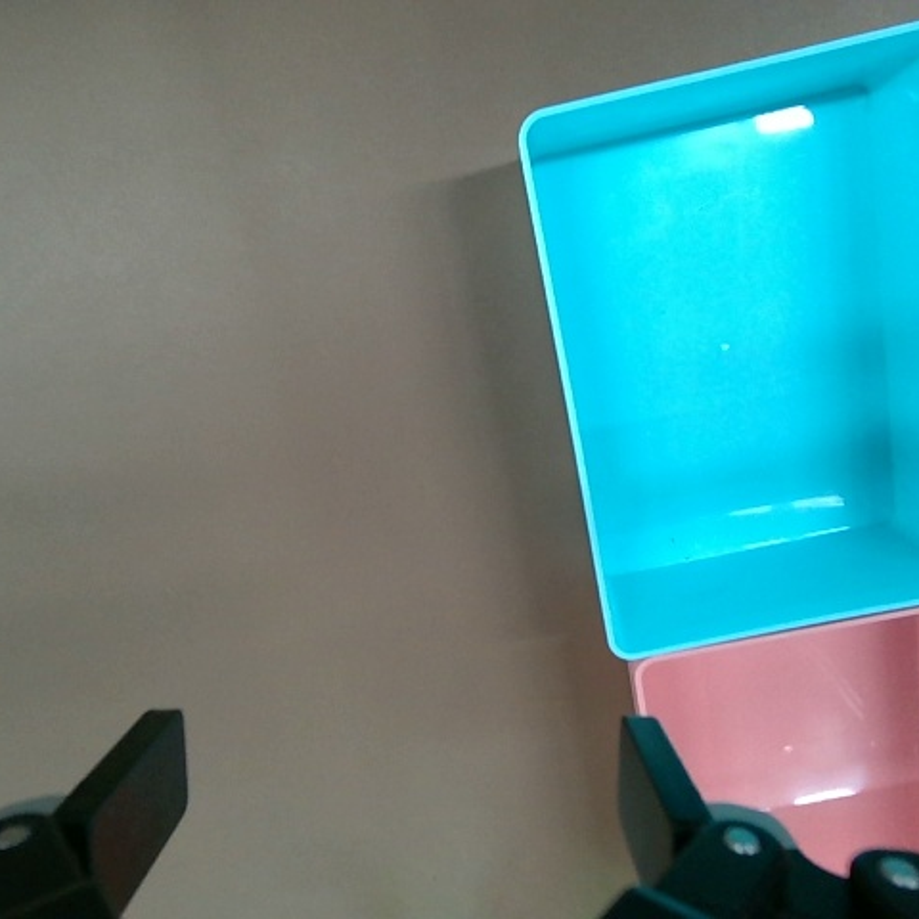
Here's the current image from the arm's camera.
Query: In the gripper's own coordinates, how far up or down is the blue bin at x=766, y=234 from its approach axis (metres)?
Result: up 0.173
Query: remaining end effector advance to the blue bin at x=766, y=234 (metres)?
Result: 0.348
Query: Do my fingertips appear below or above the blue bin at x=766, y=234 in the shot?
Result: below
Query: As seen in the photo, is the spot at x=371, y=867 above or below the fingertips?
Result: below
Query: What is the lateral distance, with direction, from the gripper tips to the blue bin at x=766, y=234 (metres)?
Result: right 0.220
